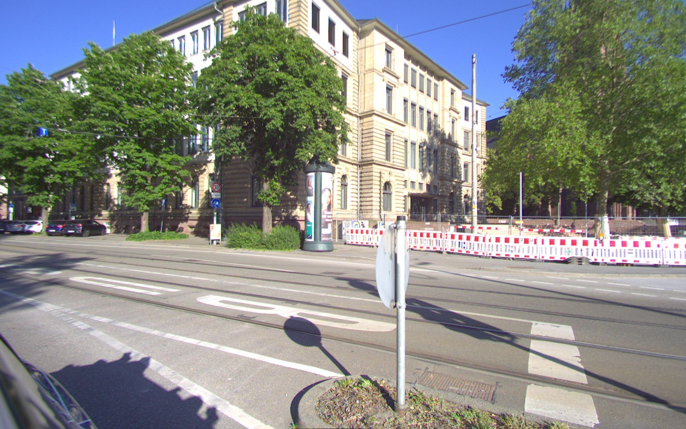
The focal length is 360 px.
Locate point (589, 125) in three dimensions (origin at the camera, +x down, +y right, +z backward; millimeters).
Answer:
(-6063, 17912, -25381)

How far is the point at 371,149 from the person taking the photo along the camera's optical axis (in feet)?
107

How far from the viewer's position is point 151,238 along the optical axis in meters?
25.7

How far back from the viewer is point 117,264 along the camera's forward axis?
494 inches

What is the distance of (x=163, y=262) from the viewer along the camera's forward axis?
12981 millimetres

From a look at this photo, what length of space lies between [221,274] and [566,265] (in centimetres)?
1261

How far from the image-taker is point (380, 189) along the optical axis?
33334 millimetres

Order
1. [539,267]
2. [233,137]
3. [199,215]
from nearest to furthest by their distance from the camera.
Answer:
[539,267] < [233,137] < [199,215]

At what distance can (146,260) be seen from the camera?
547 inches

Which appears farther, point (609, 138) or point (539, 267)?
point (609, 138)

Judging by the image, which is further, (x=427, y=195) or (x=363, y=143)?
(x=427, y=195)

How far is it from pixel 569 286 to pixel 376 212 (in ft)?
79.7

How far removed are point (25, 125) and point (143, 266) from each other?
29423 millimetres

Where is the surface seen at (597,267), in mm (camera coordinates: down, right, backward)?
(1932, 9448, -12936)

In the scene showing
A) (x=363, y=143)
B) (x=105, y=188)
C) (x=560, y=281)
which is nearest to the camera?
(x=560, y=281)

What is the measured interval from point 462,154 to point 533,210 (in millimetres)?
31837

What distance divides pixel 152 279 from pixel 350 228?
18.2 meters

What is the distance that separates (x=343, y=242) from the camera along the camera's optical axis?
25.7m

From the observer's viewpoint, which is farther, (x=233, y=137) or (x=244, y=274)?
(x=233, y=137)

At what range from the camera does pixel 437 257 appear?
17.1m

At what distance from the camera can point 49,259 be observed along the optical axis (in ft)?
45.0

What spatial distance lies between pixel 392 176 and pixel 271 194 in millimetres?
17443

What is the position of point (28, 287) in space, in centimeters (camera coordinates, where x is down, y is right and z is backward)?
(161, -694, -800)
